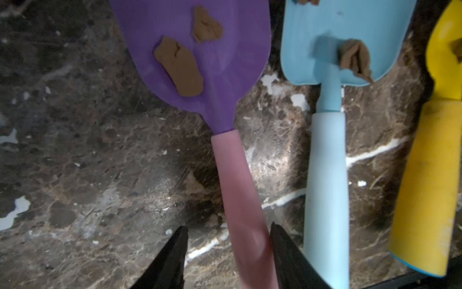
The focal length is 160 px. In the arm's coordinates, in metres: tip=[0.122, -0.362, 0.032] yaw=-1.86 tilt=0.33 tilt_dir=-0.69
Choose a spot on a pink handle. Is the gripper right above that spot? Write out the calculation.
Pink handle: pixel (237, 180)
Spot straight below the gripper: (227, 231)
Gap right in the picture ≈ 0.005 m
Gap up in the picture ≈ 0.032 m
Picture right, in the arm's axes = (cos(yaw), sin(yaw)) = (cos(-1.86), sin(-1.86)) = (-0.285, -0.958)
Picture up, in the arm's axes = (-sin(yaw), cos(yaw)) = (0.958, -0.285)
Move = gap right × picture right + gap up × picture up = 0.005 × (-0.285, -0.958) + 0.032 × (0.958, -0.285) = (0.029, -0.014) m
Goal = tip + move = (0.122, -0.362) + (0.029, -0.014) = (0.151, -0.376) m
Distance to move = √(0.029² + (-0.014)²) = 0.032 m
Lined up (within 0.02 m)? 0.032 ≥ 0.02, so no
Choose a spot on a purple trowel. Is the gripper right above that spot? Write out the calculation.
Purple trowel: pixel (232, 75)
Spot straight below the gripper: (227, 231)
Gap right in the picture ≈ 0.006 m
Gap up in the picture ≈ 0.085 m
Picture right, in the arm's axes = (cos(yaw), sin(yaw)) = (cos(-1.86), sin(-1.86)) = (-0.285, -0.958)
Picture up, in the arm's axes = (-sin(yaw), cos(yaw)) = (0.958, -0.285)
Move = gap right × picture right + gap up × picture up = 0.006 × (-0.285, -0.958) + 0.085 × (0.958, -0.285) = (0.080, -0.030) m
Goal = tip + move = (0.122, -0.362) + (0.080, -0.030) = (0.202, -0.392) m
Distance to move = √(0.080² + (-0.030)²) = 0.085 m
Lined up (within 0.02 m)? 0.085 ≥ 0.02, so no
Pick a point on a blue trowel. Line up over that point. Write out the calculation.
Blue trowel: pixel (327, 174)
Spot straight below the gripper: (227, 231)
Gap right in the picture ≈ 0.060 m
Gap up in the picture ≈ 0.030 m
Picture right, in the arm's axes = (cos(yaw), sin(yaw)) = (cos(-1.86), sin(-1.86)) = (-0.285, -0.958)
Picture up, in the arm's axes = (-sin(yaw), cos(yaw)) = (0.958, -0.285)
Move = gap right × picture right + gap up × picture up = 0.060 × (-0.285, -0.958) + 0.030 × (0.958, -0.285) = (0.012, -0.066) m
Goal = tip + move = (0.122, -0.362) + (0.012, -0.066) = (0.134, -0.428) m
Distance to move = √(0.012² + (-0.066)²) = 0.067 m
Lined up already (within 0.02 m)? 0.067 ≥ 0.02, so no
